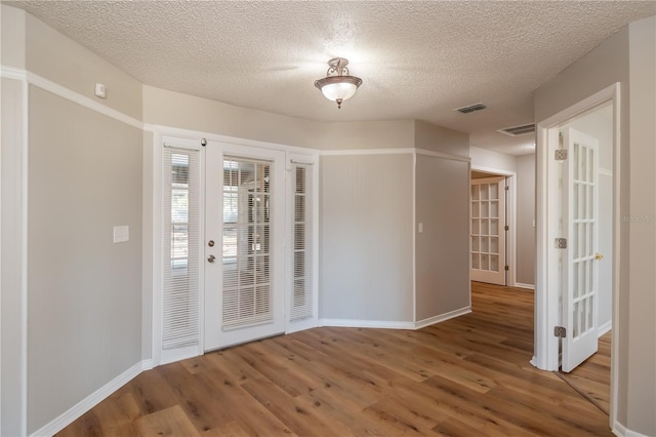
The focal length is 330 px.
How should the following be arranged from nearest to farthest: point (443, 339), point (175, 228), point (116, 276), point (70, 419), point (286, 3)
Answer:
point (286, 3), point (70, 419), point (116, 276), point (175, 228), point (443, 339)

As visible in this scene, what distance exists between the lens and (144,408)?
2367 mm

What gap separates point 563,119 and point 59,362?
4.02 meters

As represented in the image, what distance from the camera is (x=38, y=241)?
200 centimetres

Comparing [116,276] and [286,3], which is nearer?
[286,3]

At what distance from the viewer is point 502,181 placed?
6621 mm

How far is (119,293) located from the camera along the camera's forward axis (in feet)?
8.84

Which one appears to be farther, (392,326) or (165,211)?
(392,326)

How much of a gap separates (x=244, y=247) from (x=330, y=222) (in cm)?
112

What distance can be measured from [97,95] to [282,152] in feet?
5.93

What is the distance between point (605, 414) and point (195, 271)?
3.41m

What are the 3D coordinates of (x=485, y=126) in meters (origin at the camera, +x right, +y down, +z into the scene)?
(2.05, -1.20, 4.36)

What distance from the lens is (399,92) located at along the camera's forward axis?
3.19 metres

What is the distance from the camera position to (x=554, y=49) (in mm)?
2354

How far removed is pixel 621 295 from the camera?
6.76ft

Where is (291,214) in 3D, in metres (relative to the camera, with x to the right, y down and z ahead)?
(-0.43, -0.04, 3.92)

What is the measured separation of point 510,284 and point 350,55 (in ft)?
19.3

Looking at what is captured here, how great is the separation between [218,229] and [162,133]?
1.03 metres

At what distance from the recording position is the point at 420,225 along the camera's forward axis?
411cm

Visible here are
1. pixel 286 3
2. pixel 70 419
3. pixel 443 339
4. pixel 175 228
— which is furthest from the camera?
pixel 443 339

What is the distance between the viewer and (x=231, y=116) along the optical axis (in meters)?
3.48

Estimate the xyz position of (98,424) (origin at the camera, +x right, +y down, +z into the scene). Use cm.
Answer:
(-150, 134, 219)

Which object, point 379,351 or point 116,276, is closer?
point 116,276
